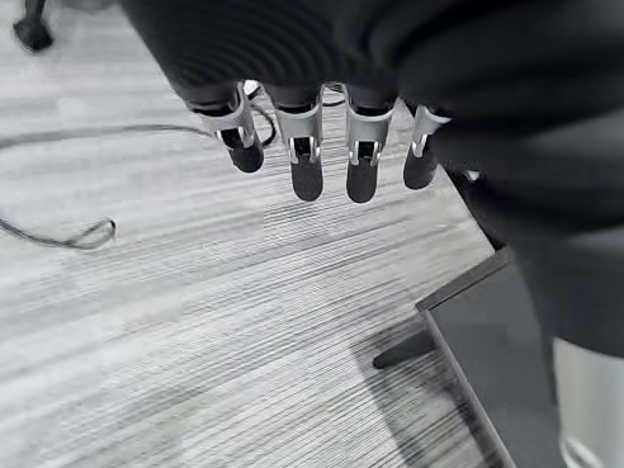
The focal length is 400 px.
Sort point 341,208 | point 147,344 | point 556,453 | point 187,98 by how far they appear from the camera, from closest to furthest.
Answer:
1. point 187,98
2. point 556,453
3. point 147,344
4. point 341,208

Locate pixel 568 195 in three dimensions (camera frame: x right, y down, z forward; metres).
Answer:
(0.041, -0.006, 0.060)

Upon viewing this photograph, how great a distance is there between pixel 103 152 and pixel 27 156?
107 mm

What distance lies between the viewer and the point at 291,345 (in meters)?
0.68

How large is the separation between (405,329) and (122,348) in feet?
1.59

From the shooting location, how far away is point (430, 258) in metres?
0.85

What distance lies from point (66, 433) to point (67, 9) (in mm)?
776

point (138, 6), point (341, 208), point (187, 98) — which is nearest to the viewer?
point (138, 6)

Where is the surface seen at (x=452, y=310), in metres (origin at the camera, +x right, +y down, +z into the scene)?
(0.171, 0.093, 0.467)

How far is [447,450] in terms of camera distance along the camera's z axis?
0.68 metres

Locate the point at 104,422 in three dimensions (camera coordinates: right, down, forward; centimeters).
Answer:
(-28.0, 25.8, 56.8)

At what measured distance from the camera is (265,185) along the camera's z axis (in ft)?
2.65

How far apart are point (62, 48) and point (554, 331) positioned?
0.96 m

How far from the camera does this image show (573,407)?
0.08 m

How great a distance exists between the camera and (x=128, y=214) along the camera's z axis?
70.5 centimetres

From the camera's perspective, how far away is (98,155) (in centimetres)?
73.6

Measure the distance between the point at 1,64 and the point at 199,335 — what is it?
594mm

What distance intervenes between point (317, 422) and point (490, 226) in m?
0.64

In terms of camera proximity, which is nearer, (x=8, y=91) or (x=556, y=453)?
(x=556, y=453)

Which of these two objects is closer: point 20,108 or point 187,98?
point 187,98

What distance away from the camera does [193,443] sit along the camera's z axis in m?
0.58

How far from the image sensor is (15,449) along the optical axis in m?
0.53

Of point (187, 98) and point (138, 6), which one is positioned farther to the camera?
point (187, 98)
